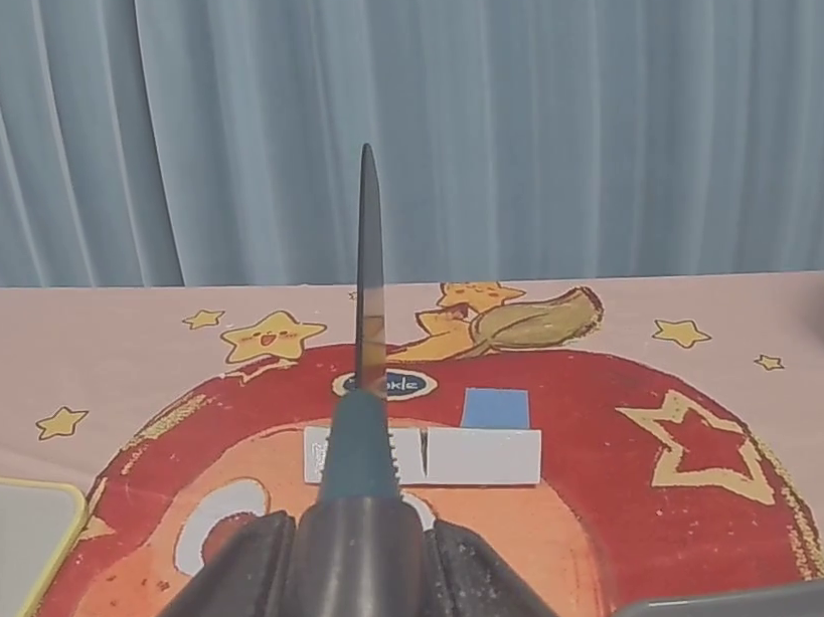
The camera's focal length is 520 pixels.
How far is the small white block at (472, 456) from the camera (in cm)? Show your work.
Real span ≈ 5.4 cm
Edge pixels: (425, 455), (540, 458)
Apparent span = √((540 − 425)² + (458 − 455)²) = 115 px
Distance from the camera = focal length × real span / apparent span = 520 × 5.4 / 115 = 24.4 cm
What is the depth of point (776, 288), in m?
0.37
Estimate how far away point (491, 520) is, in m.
0.22
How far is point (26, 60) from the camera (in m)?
1.01
